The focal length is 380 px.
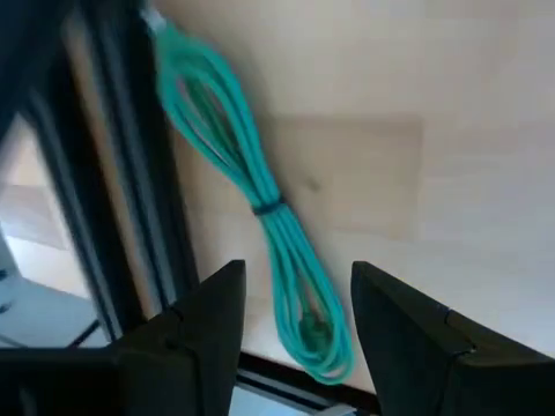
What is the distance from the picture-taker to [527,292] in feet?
0.465

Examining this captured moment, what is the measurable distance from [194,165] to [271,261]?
0.195ft

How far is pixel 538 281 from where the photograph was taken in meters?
0.138

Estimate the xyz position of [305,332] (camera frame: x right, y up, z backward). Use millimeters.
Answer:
(14, -64, -193)

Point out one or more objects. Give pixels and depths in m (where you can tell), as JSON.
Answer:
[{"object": "green cable", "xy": [257, 197]}, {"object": "dark frame rail", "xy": [109, 208], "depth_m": 0.201}]

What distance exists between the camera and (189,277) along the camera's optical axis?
0.679 ft

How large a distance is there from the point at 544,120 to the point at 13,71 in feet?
0.535

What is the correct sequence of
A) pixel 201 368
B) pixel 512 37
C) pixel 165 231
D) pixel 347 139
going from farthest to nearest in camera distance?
1. pixel 165 231
2. pixel 347 139
3. pixel 512 37
4. pixel 201 368

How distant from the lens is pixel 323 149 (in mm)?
150

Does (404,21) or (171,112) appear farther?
(171,112)

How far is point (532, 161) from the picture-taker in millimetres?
122

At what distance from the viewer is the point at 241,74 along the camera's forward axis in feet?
0.493

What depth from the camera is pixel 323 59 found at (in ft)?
0.443

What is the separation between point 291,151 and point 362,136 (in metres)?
0.030

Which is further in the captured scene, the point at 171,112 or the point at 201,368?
the point at 171,112

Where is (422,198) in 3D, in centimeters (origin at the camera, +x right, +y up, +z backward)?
(5.4, 0.4, -14.2)

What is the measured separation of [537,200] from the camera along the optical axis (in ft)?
0.416

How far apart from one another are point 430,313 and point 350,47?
94 millimetres
